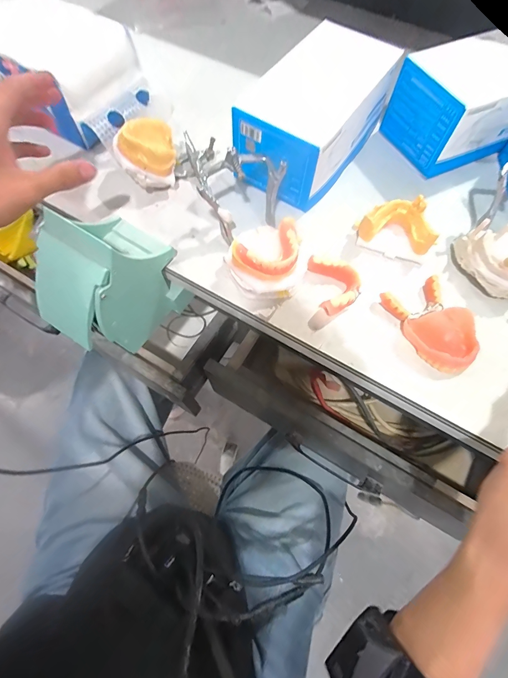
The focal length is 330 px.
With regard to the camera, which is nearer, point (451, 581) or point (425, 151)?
point (451, 581)

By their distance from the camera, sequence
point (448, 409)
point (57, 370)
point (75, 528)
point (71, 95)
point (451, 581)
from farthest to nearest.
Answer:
point (57, 370), point (75, 528), point (71, 95), point (448, 409), point (451, 581)

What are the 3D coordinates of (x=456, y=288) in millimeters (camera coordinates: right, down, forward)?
(205, -51, 332)

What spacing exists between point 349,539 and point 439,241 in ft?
3.114

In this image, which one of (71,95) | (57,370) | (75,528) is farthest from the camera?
(57,370)

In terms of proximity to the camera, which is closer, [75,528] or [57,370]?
[75,528]

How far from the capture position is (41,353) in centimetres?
116.4

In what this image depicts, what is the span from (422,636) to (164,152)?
481 mm

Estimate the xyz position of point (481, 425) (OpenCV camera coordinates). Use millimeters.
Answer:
(192, 74, 278)

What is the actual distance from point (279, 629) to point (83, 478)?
322mm

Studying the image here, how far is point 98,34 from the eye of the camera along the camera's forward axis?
15.43 inches

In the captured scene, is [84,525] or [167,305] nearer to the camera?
[167,305]

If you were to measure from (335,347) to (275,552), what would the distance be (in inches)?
11.98

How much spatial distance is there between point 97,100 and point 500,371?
0.519 meters

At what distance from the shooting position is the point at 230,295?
1.078 ft

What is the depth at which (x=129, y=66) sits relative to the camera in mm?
397

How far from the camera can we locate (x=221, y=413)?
1.070 m

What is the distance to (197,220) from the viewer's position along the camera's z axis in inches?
14.41

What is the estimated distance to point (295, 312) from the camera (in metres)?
0.321

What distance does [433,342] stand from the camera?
0.301m

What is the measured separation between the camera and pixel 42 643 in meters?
0.326

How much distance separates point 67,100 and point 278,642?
0.656m

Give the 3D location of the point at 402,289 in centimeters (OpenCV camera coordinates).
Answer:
(15.0, -5.0, 33.2)
